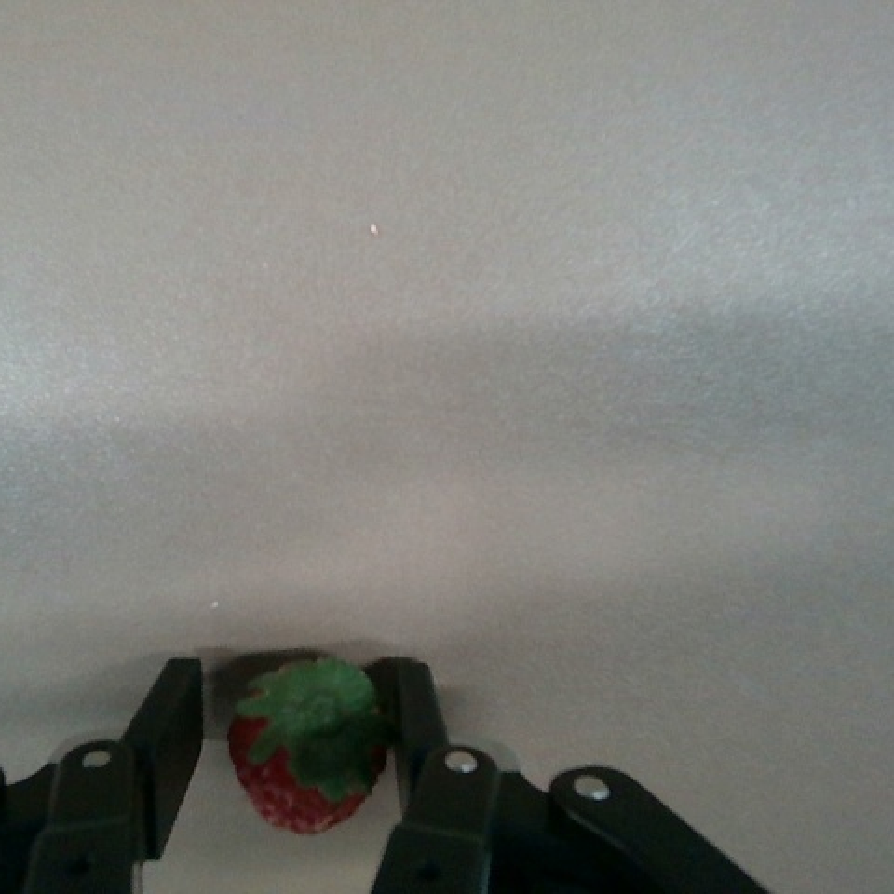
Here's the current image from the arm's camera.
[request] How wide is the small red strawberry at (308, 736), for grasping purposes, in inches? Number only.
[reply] 1.2
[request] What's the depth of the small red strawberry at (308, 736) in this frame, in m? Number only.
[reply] 0.137
